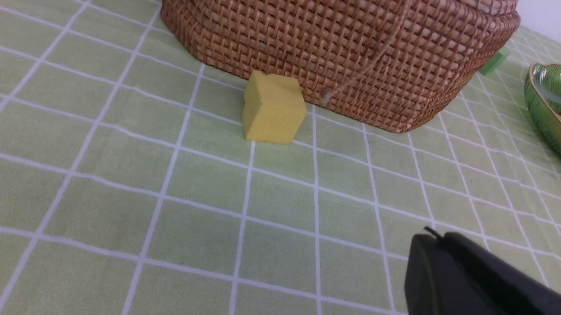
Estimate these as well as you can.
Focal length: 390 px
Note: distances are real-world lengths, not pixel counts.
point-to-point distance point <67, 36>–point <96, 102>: 2.5 inches
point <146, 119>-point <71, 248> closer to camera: point <71, 248>
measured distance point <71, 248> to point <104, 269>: 0.8 inches
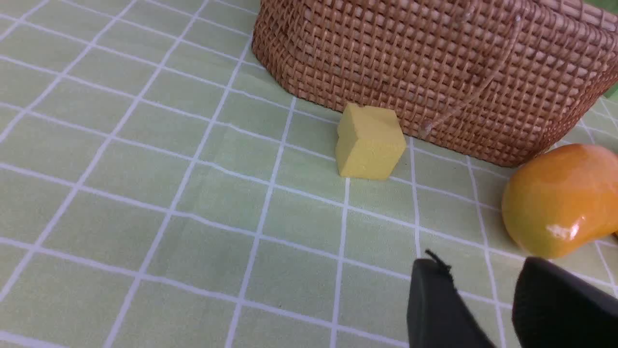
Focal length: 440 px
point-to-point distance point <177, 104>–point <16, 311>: 6.4 inches
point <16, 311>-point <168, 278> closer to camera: point <16, 311>
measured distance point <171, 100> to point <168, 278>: 5.4 inches
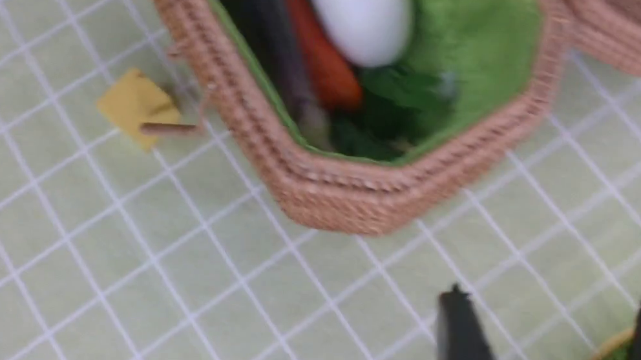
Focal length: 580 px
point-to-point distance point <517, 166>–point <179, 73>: 10.0 inches
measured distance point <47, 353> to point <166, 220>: 4.5 inches
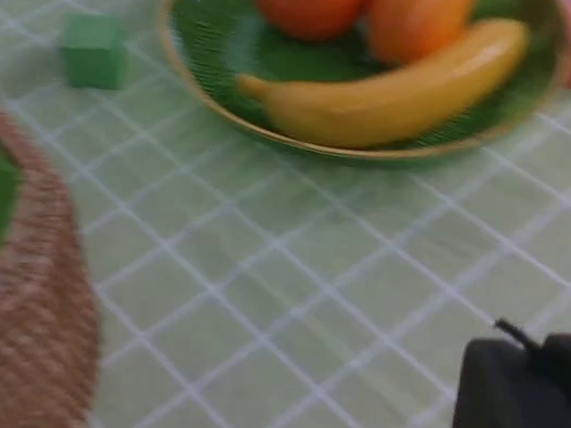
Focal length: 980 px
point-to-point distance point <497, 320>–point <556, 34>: 7.1 inches
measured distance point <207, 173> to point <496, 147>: 6.2 inches
